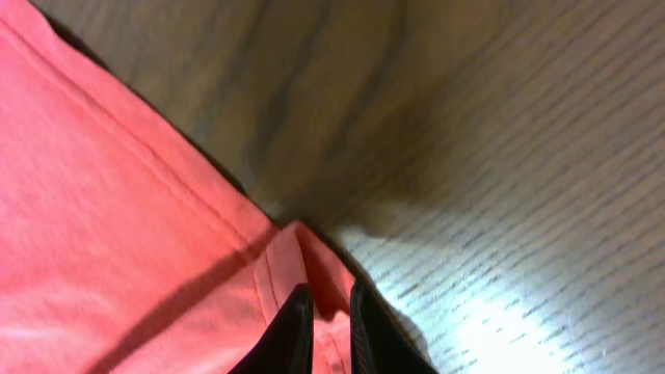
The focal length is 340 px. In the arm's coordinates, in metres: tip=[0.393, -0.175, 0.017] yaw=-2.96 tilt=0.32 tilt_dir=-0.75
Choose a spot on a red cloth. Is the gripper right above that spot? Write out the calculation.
Red cloth: pixel (151, 269)
Going straight down, the gripper lands at: (341, 276)
Gap right in the image ≈ -0.077 m
Gap up in the image ≈ -0.006 m (as if seen from straight overhead; perspective puts the point's pixel above the landing spot)
Image right, in the arm's axes = (cos(yaw), sin(yaw)) = (cos(-2.96), sin(-2.96)) = (-0.984, -0.181)
Image up, in the arm's axes = (-sin(yaw), cos(yaw)) = (0.181, -0.984)
Move = gap right × image right + gap up × image up = -0.077 × (-0.984, -0.181) + (-0.006) × (0.181, -0.984) = (0.075, 0.020) m
Target = tip + move = (0.393, -0.175) + (0.075, 0.020) = (0.468, -0.155) m
Distance to move = √(0.075² + 0.020²) = 0.078 m
Lined up (within 0.02 m)? 0.078 ≥ 0.02, so no
